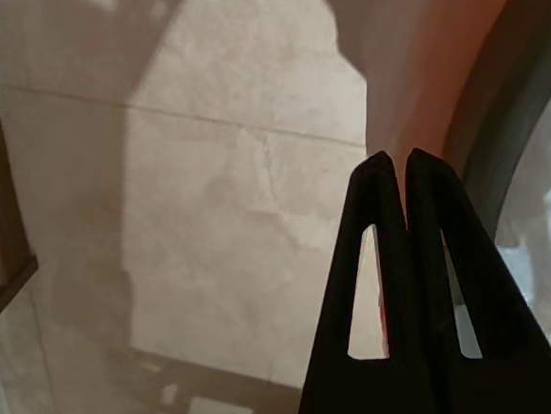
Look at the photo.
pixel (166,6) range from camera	0.437 metres
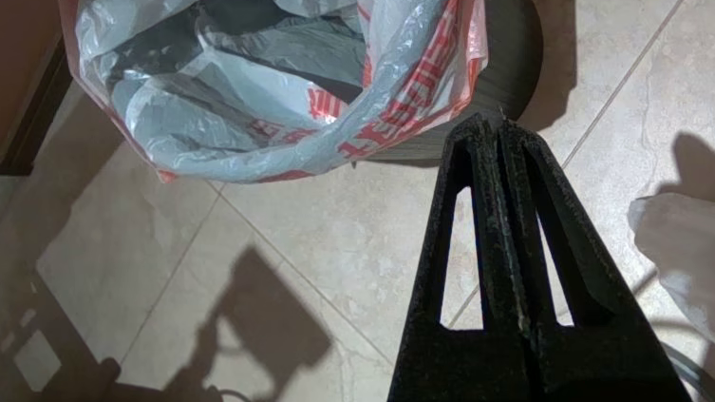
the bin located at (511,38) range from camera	0.482 metres
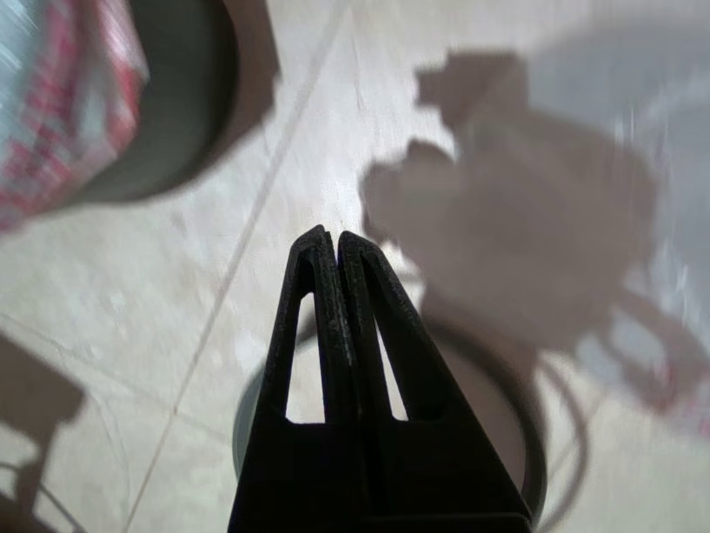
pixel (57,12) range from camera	0.194 metres
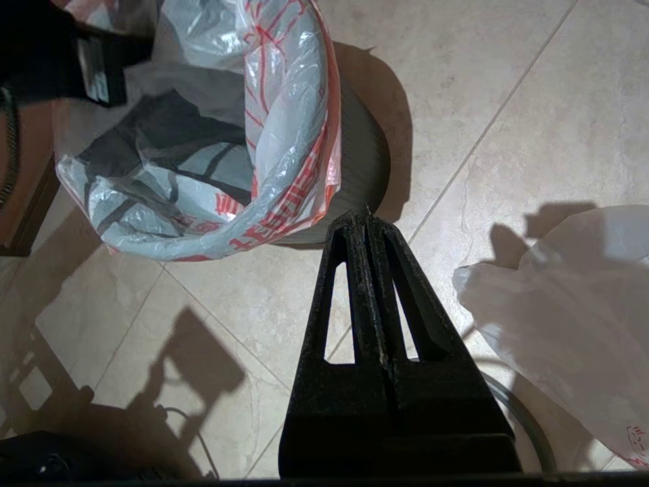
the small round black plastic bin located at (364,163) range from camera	0.490 metres
